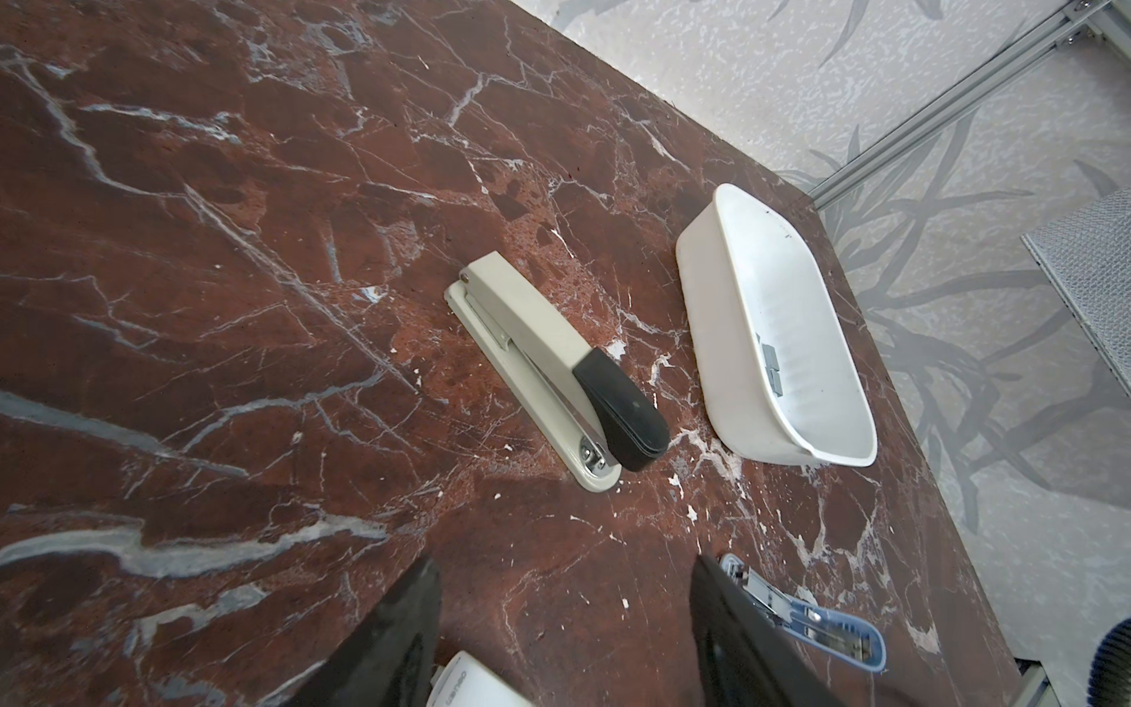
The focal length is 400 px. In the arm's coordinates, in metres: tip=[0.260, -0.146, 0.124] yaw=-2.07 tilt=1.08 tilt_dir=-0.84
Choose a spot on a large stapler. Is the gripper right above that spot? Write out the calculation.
Large stapler: at (598, 420)
Where the gripper would land: (423, 587)
Gap right in the picture ~ 0.070 m
Gap up in the picture ~ 0.074 m
Picture right, in the arm's axes = (cos(yaw), sin(yaw)) = (cos(-2.07), sin(-2.07)) = (-0.479, -0.878)
Picture up, in the arm's axes = (-sin(yaw), cos(yaw)) = (0.878, -0.479)
Move = gap right * picture right + gap up * picture up = 0.070 * (-0.479, -0.878) + 0.074 * (0.878, -0.479) = (0.031, -0.097) m
New position = tip + move = (0.260, -0.146) + (0.031, -0.097) = (0.291, -0.243) m
Length of the move = sqrt(0.031**2 + (-0.097)**2) = 0.102 m
Lined up (within 0.02 m)? 0.102 >= 0.02, so no
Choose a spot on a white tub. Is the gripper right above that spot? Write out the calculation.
White tub: at (771, 278)
Where the gripper would land: (423, 587)
Gap right in the picture ~ 0.336 m
Gap up in the picture ~ 0.287 m
Picture right, in the arm's axes = (cos(yaw), sin(yaw)) = (cos(-2.07), sin(-2.07)) = (-0.479, -0.878)
Picture up, in the arm's axes = (-sin(yaw), cos(yaw)) = (0.878, -0.479)
Move = gap right * picture right + gap up * picture up = 0.336 * (-0.479, -0.878) + 0.287 * (0.878, -0.479) = (0.091, -0.432) m
New position = tip + move = (0.260, -0.146) + (0.091, -0.432) = (0.351, -0.578) m
Length of the move = sqrt(0.091**2 + (-0.432)**2) = 0.441 m
Lined up (within 0.02 m)? 0.441 >= 0.02, so no
